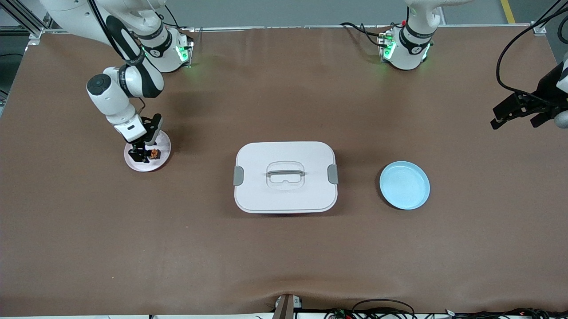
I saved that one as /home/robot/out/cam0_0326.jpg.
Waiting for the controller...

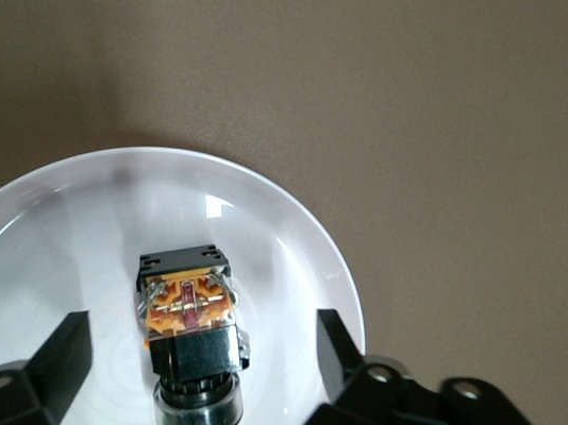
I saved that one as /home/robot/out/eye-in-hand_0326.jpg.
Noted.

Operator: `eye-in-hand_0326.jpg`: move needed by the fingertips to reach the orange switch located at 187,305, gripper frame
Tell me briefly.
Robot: Shift 0.5 centimeters to the left, 1.4 centimeters up and 1.5 centimeters back.
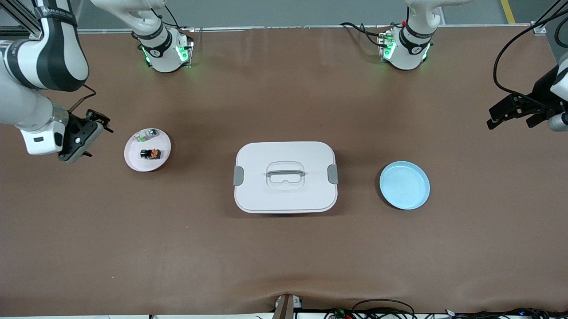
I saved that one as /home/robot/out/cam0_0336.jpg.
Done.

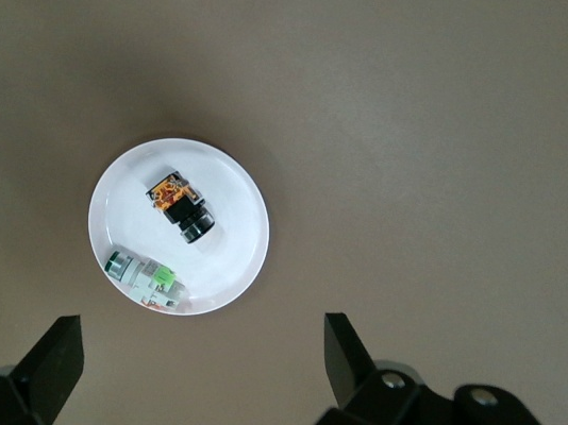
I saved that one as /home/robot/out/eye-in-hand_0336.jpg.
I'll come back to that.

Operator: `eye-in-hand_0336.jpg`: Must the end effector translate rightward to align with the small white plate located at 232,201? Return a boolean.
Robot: true
